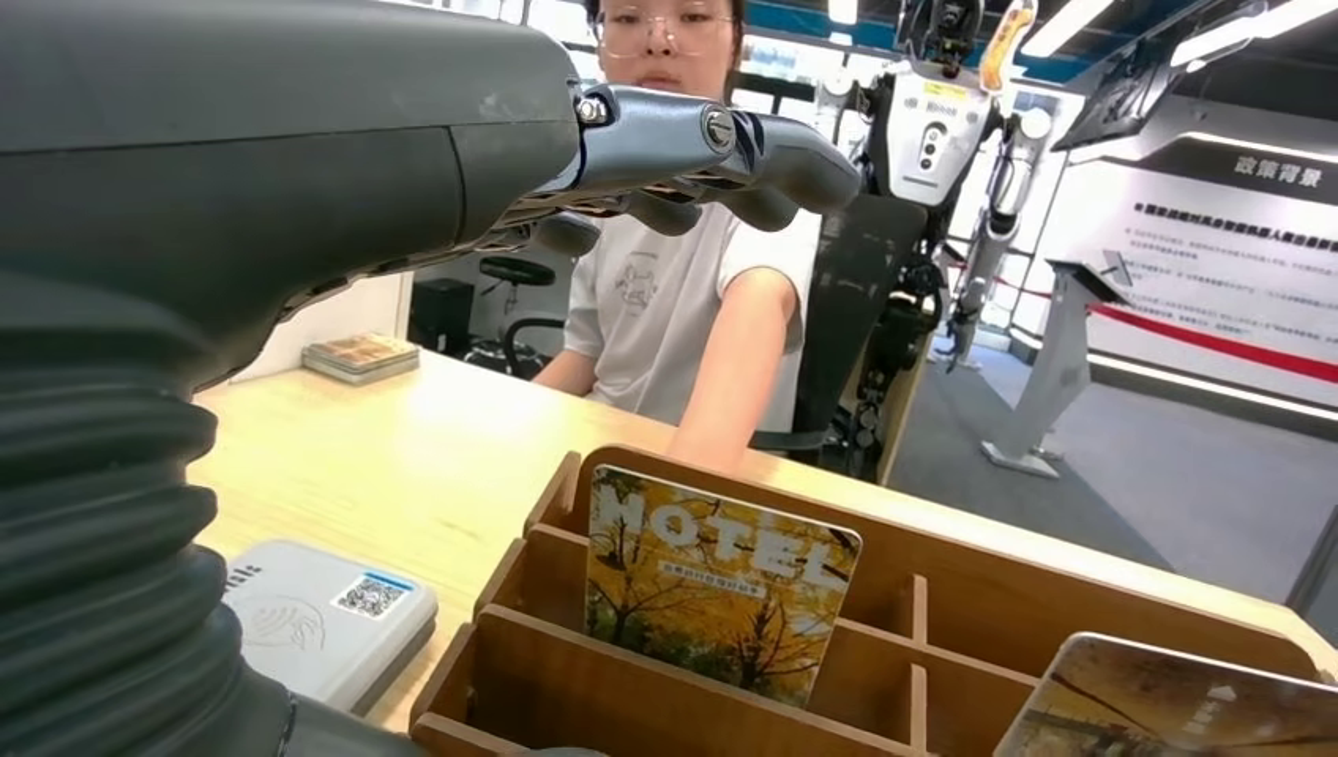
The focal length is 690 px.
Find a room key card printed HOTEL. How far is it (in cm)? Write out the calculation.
Location: (717, 574)
Edges: (588, 554), (835, 621)
Span in the image = sqrt((835 - 588)^2 + (621 - 554)^2) = 256 px
True span: about 5.3 cm
Depth = focal length * true span / span in the image = 690 * 5.3 / 256 = 14.3 cm
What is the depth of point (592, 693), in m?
0.148
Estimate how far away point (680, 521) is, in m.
0.136
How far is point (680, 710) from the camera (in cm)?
14.4
